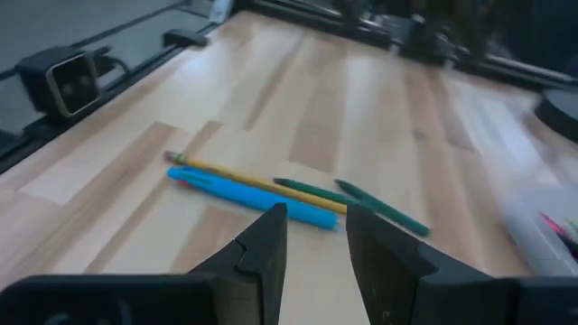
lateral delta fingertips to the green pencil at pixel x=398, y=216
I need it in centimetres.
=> The left/right displacement of the green pencil at pixel x=398, y=216 relative to the tool tip is 8.1 centimetres right.
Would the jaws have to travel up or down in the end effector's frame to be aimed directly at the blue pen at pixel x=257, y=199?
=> To aim directly at the blue pen at pixel x=257, y=199, the end effector must shift, in its own frame, down.
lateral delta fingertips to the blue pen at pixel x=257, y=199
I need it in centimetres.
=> The left/right displacement of the blue pen at pixel x=257, y=199 relative to the tool tip is 3.5 centimetres left.
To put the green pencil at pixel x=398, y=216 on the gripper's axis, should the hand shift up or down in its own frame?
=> In gripper coordinates, the vertical direction toward the green pencil at pixel x=398, y=216 is down.
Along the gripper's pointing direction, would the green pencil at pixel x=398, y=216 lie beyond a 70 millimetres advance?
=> Yes.
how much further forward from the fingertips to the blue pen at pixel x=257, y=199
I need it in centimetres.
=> The approach-axis offset between the TCP and the blue pen at pixel x=257, y=199 is 10.4 centimetres.
